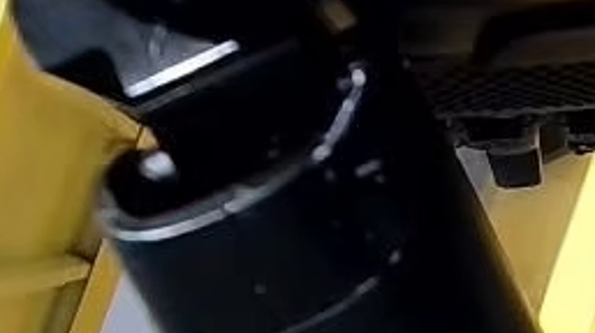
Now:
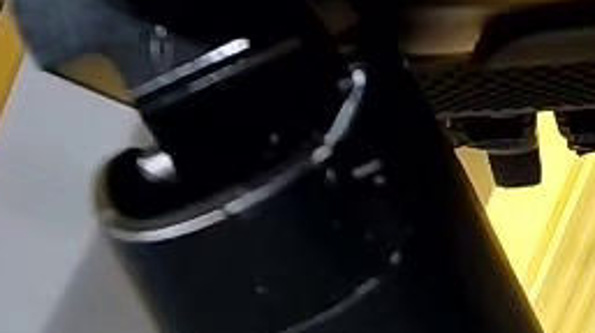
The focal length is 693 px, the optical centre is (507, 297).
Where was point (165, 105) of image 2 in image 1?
on the gripper
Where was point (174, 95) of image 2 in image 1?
on the gripper
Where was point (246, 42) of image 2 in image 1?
on the gripper
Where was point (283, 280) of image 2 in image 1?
on the gripper
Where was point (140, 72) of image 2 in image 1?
on the gripper
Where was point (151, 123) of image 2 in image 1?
on the gripper
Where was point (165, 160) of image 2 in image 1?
on the gripper
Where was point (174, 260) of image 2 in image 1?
on the gripper
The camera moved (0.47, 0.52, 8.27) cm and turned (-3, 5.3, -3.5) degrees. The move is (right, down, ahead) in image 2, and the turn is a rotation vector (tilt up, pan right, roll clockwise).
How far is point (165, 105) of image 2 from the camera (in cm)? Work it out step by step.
Match in image 1: it moves with the camera, so can't triangulate
Depth: about 6.1 cm
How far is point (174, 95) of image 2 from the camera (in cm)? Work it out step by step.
Match in image 1: it moves with the camera, so can't triangulate
Depth: about 6.1 cm
